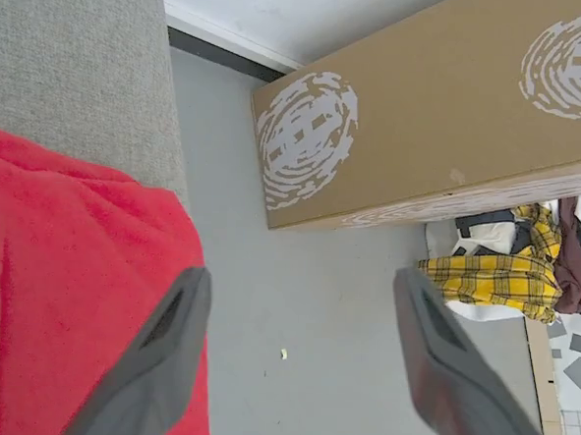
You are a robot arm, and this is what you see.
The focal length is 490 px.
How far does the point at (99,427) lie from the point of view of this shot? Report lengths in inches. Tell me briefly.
Looking through the camera, the point at (99,427) is about 2.7 in away.
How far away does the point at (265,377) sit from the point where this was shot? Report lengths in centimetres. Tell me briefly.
Looking through the camera, the point at (265,377) is about 71.4 cm away.
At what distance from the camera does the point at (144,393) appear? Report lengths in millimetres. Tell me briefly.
The distance between the lens and the point at (144,393) is 75 mm.
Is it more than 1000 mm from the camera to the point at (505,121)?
nope
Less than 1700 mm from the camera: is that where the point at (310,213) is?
yep
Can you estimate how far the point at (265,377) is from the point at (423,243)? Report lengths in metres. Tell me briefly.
Measured point to point, the point at (423,243) and the point at (265,377) are 0.540 m apart.
